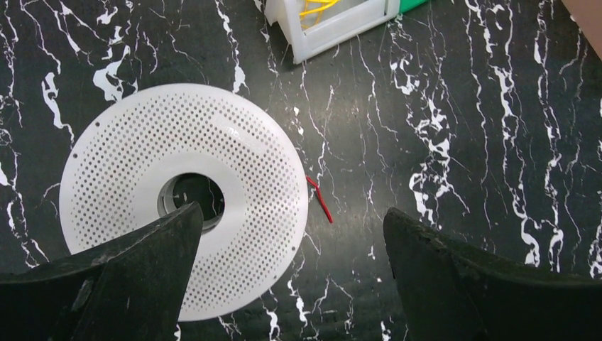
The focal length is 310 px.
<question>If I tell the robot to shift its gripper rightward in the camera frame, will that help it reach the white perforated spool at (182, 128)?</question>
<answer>no</answer>
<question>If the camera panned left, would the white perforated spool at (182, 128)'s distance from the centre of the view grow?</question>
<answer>no</answer>
